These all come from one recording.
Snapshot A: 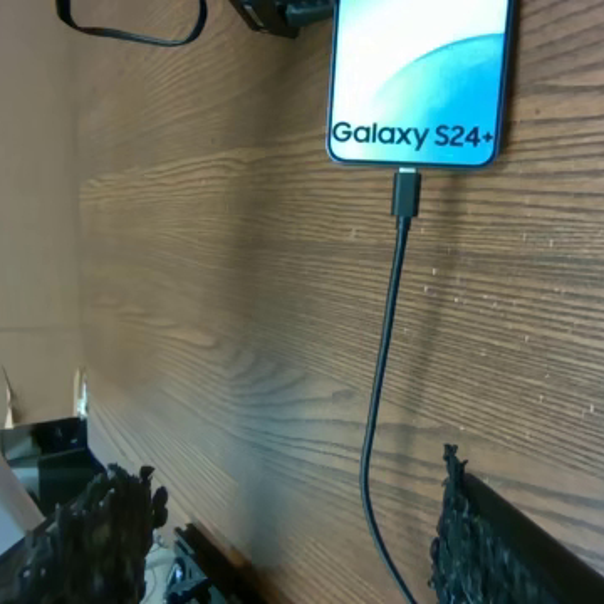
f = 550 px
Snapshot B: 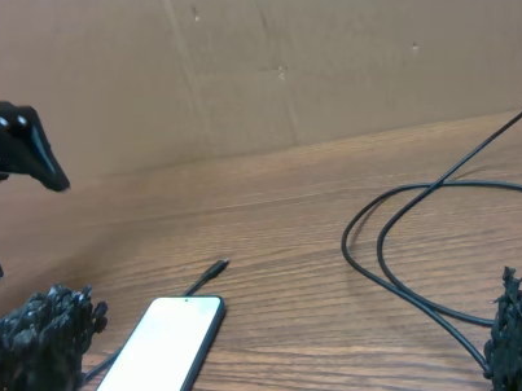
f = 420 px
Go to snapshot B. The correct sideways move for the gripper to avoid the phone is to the right.
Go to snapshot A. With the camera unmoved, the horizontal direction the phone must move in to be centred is left.
